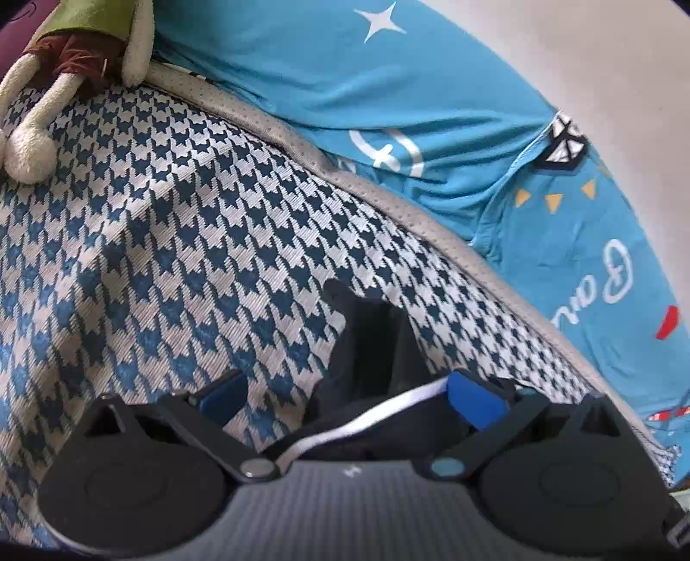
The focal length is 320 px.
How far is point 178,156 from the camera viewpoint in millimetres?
196

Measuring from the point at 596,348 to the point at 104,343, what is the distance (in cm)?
50.2

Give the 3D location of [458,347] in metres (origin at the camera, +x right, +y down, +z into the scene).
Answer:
(0.083, 0.039, 0.240)

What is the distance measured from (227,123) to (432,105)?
0.18 metres

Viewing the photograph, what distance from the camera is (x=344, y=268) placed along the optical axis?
221mm

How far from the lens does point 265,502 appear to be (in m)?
0.05

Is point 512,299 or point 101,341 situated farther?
point 512,299

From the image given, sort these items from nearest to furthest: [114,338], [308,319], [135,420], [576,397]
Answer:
1. [135,420]
2. [114,338]
3. [308,319]
4. [576,397]

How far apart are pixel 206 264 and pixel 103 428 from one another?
0.13 m

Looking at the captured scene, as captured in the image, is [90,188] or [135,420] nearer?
[135,420]

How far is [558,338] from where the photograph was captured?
32.6cm

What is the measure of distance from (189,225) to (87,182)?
0.09 m

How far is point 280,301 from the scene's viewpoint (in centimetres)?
18.7

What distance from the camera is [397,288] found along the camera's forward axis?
0.774ft

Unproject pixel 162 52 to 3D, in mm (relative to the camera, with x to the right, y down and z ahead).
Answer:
(-201, -260, 220)

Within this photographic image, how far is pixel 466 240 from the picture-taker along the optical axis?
303 mm

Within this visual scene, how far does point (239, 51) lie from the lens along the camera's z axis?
0.23 m

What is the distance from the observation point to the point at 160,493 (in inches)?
1.75

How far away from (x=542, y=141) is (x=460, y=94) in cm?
8.7

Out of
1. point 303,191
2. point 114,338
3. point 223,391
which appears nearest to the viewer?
point 223,391

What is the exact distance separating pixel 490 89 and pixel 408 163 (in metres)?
0.11

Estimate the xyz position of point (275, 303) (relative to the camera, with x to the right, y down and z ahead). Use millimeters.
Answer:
(-45, 4, 185)

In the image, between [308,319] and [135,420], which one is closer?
[135,420]
